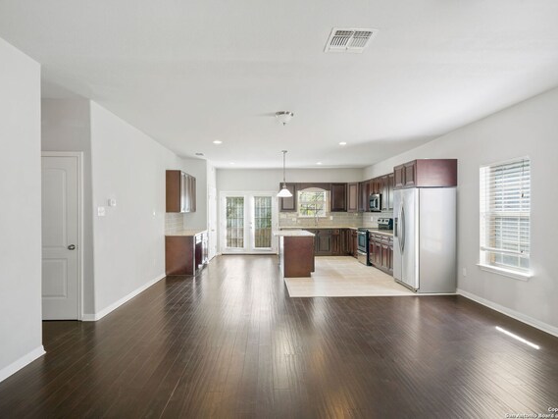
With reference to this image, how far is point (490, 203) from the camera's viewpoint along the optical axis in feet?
16.3

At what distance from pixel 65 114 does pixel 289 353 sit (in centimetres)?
389

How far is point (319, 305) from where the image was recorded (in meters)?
4.92

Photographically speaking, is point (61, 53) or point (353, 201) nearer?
point (61, 53)

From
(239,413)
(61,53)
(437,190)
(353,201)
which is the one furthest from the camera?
(353,201)

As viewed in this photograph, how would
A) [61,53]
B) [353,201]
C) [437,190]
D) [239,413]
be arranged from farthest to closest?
[353,201]
[437,190]
[61,53]
[239,413]

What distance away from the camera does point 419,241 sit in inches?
224

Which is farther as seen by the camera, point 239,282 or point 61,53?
point 239,282

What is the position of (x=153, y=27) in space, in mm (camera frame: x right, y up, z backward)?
(-947, 1368, -2506)

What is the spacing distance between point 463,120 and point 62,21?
509cm

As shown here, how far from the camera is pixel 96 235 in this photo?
4.25 metres

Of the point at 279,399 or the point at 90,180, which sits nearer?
the point at 279,399

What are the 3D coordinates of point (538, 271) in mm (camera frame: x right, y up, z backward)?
(3111, -739, -4029)

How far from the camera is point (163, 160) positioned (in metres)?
7.10

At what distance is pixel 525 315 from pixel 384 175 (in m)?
5.01

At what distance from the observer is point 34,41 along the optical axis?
107 inches

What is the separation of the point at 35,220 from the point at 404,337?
3965 millimetres

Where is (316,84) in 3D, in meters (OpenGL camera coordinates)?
(0.40, 1.35, -3.62)

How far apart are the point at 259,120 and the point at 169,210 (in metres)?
3.42

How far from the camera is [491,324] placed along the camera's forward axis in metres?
4.14

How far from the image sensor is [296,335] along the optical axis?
373cm

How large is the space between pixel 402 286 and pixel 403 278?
18cm

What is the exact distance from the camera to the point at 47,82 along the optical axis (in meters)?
3.57
